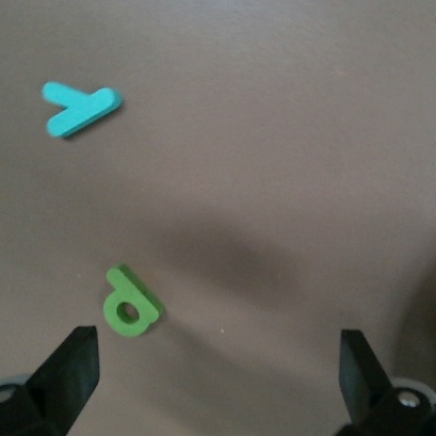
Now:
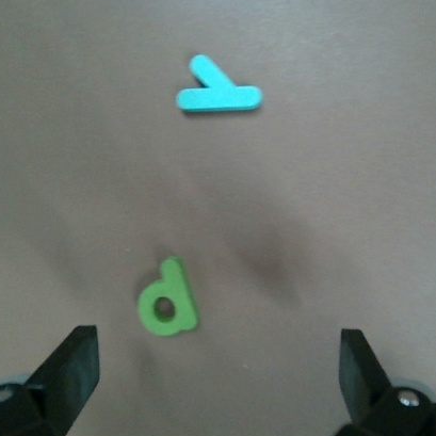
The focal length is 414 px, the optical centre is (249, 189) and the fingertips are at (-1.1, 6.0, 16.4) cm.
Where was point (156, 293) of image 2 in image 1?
[113, 302]
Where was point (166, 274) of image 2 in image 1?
[115, 282]
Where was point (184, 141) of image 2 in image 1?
[77, 162]
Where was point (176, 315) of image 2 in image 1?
[138, 313]
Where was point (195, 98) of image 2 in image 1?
[62, 122]
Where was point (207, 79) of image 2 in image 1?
[62, 101]
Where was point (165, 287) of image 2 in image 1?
[120, 293]
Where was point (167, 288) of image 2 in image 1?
[122, 293]
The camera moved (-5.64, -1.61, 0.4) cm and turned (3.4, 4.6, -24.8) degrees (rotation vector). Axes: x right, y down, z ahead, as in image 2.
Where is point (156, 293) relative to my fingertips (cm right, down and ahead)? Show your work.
Match in image 1: (113, 302)
Lens distortion: small
With the camera's turn undone = (113, 302) rotated by (-3.4, -4.6, 24.8) degrees = (31, 254)
Disparity in x = 31 - 156 = -125 px
Pixels from centre = 31 - 249 = -218 px
Depth = (focal length * move right - pixels from centre * move ahead) / disparity = (414 * (-5.64) - (-218) * 0.4) / (-125) = (-2334.96 - (-87.2)) / (-125) = -2247.76 / (-125) = 18.0 cm
Right of the camera = (x - centre x) * depth / focal length = (156 - 249) * 18.0 / 414 = -4.0 cm
Down from the camera = (y - centre y) * depth / focal length = (293 - 189) * 18.0 / 414 = 4.5 cm
Offset = (right, down, depth) - fingertips = (-4.0, 4.5, 18.0) - (-1.1, 6.0, 16.4) = (-2.9, -1.5, 1.6) cm
Would the fingertips close on that exact spot? no
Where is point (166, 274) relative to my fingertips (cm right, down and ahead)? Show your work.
Match in image 1: (115, 282)
Lens distortion: small
With the camera's turn undone = (115, 282) rotated by (-3.4, -4.6, 24.8) degrees = (43, 236)
Disparity in x = 43 - 166 = -123 px
Pixels from centre = 43 - 249 = -206 px
Depth = (focal length * move right - pixels from centre * move ahead) / disparity = (414 * (-5.64) - (-206) * 0.4) / (-123) = (-2334.96 - (-82.4)) / (-123) = -2252.56 / (-123) = 18.3 cm
Right of the camera = (x - centre x) * depth / focal length = (166 - 249) * 18.3 / 414 = -3.7 cm
Down from the camera = (y - centre y) * depth / focal length = (274 - 189) * 18.3 / 414 = 3.8 cm
Offset = (right, down, depth) - fingertips = (-3.7, 3.8, 18.3) - (-1.1, 6.0, 16.4) = (-2.6, -2.2, 1.9) cm
Would the fingertips close on that exact spot? no
